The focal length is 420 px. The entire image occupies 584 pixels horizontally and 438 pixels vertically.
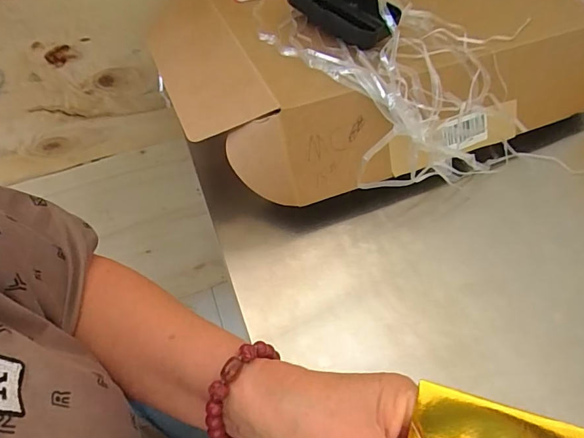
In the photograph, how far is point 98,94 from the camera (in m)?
0.587

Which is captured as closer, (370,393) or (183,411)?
(370,393)

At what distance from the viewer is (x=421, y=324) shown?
1.074 ft

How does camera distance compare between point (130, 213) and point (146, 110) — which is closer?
point (146, 110)

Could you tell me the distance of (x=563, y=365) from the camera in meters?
0.309

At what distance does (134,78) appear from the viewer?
0.587 meters

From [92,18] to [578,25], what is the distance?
520 millimetres

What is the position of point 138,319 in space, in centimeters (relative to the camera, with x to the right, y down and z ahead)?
(-10.5, 6.9, 28.5)

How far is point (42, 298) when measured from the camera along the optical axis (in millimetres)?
254

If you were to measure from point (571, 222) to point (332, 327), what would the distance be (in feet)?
0.798

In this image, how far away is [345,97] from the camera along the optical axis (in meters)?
0.353

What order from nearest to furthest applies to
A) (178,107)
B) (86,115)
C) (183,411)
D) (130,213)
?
(183,411)
(178,107)
(86,115)
(130,213)

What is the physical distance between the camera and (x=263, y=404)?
225 mm

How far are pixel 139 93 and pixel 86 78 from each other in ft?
0.240

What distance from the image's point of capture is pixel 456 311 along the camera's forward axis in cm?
33.4

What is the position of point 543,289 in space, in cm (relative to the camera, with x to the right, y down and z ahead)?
(20.3, 5.7, 34.7)

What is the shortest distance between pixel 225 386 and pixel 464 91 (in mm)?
310

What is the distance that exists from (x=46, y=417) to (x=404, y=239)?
292 millimetres

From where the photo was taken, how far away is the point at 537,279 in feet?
1.156

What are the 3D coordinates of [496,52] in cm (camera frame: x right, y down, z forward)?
(18.4, -15.0, 39.0)

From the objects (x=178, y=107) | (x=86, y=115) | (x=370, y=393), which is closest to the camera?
(x=370, y=393)

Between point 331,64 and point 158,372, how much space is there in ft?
0.873

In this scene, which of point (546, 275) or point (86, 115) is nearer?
point (546, 275)
